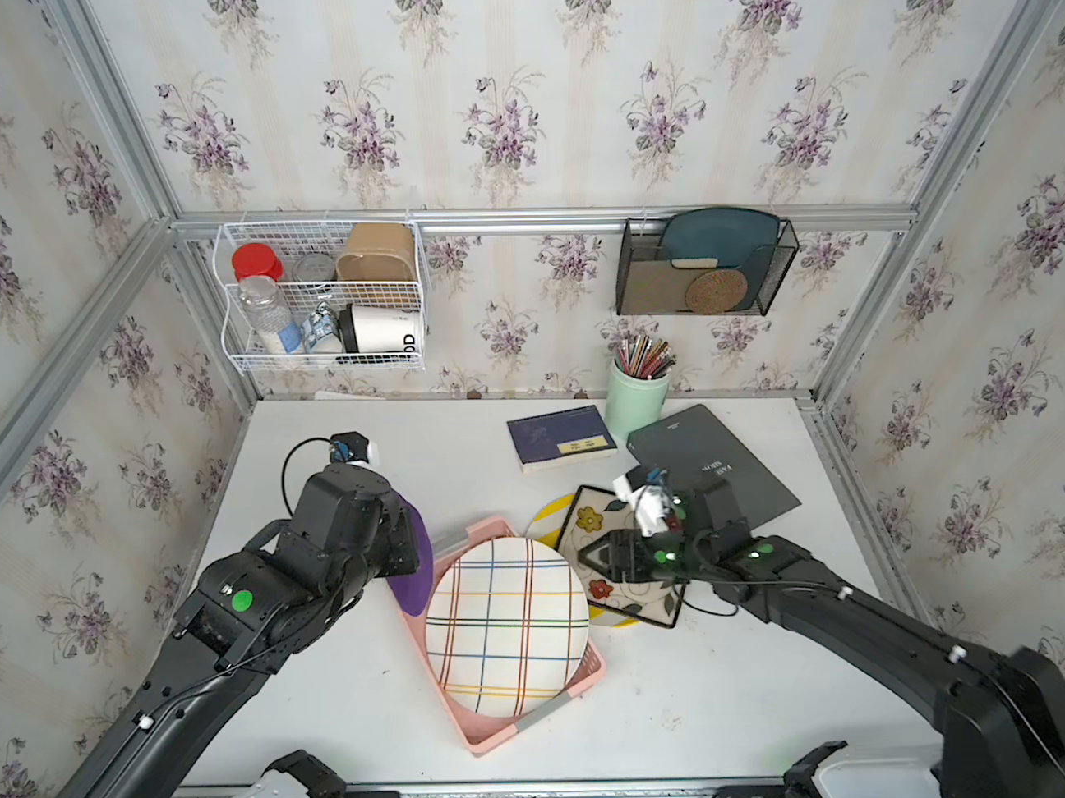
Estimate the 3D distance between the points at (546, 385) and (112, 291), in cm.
76.0
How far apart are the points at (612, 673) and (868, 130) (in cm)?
88.4
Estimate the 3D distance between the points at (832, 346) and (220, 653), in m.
1.187
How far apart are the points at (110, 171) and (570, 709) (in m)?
0.993
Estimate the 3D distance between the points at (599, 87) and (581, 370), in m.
0.518
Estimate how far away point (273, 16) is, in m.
0.778
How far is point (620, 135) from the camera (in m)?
0.901
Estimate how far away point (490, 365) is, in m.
1.223
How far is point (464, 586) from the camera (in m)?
0.916
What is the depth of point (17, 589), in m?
0.694
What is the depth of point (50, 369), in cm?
71.6
